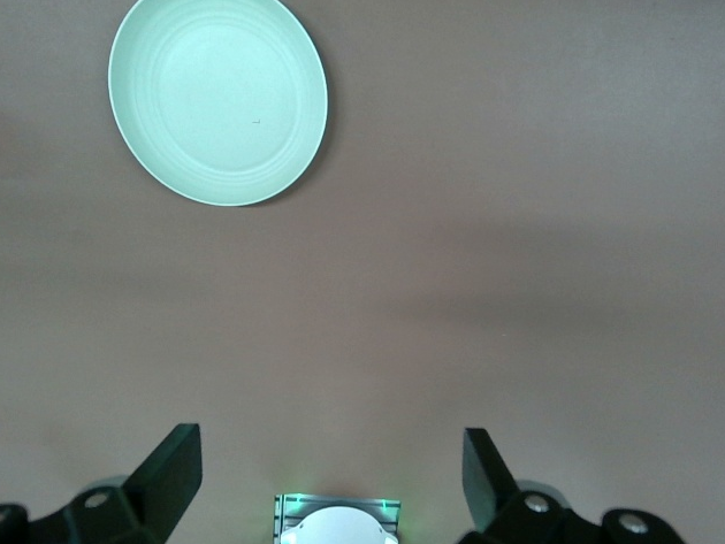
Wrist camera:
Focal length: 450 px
**Work out how far pixel (493, 498) is from the camera's viewpoint. Tell me briefly.**
Maybe 11.3 centimetres.

**What's the depth of pixel (191, 458) in this frame? Tell me briefly.**
It's 14.4 centimetres away.

**What depth would a depth sensor at the camera report for pixel (291, 238)? Tell me briefly.**
I'd say 54.5 centimetres.

**Need depth of pixel (138, 422) from the camera. Tell me briefly.**
63.4 centimetres.

**At what distance from the camera does pixel (708, 242) appear? Tell me briefly.**
55.4 centimetres.

**So how far away from us is pixel (58, 304) in this picture? Tell me briefly.**
The depth is 56.9 centimetres.

**Could you estimate how far pixel (295, 426) is from the camera? Tell me briefly.**
The camera is 64.0 centimetres from pixel (295, 426).

